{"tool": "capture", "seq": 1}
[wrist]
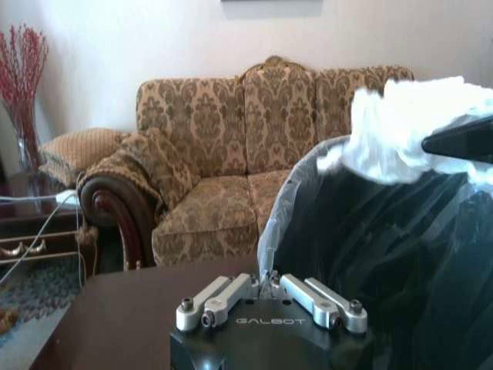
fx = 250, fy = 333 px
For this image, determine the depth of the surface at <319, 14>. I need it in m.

Approx. 2.01 metres

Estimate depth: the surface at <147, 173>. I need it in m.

Approx. 1.37 metres

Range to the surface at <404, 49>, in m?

Approx. 2.13 metres

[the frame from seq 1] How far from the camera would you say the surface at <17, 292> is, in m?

Approx. 1.64 metres

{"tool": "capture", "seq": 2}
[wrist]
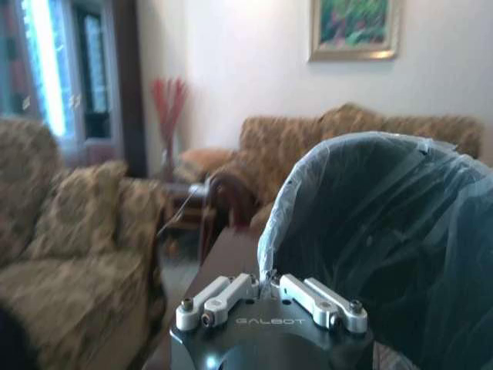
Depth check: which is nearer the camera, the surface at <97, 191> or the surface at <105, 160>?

The surface at <97, 191>

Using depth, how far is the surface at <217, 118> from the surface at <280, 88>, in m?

Approx. 0.71 metres

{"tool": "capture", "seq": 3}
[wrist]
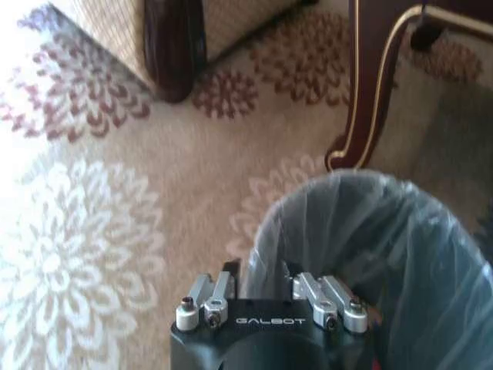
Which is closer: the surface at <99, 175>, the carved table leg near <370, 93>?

The carved table leg near <370, 93>

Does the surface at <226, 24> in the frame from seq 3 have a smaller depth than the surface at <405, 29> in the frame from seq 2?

Yes

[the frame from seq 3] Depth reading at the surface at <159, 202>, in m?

Approx. 0.62 metres

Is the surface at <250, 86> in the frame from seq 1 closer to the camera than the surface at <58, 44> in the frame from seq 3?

No

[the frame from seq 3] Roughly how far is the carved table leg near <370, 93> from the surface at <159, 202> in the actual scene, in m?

Approx. 0.53 metres

